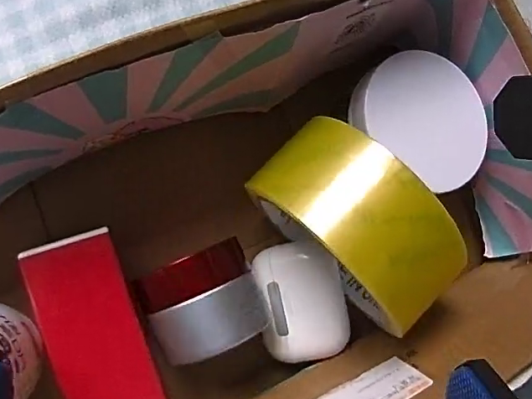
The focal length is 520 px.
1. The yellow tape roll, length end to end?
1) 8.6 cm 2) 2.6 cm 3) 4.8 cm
1)
